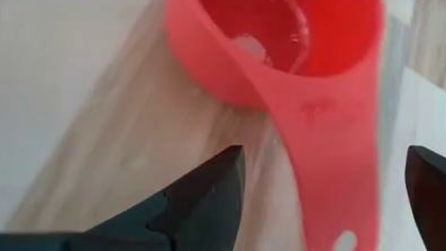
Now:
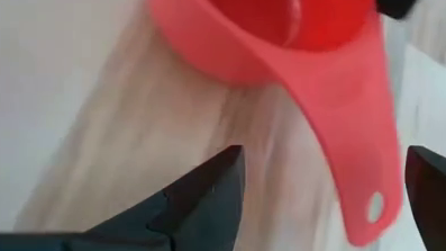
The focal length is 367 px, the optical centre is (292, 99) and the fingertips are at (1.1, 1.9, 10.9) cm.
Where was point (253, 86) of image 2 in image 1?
[245, 104]
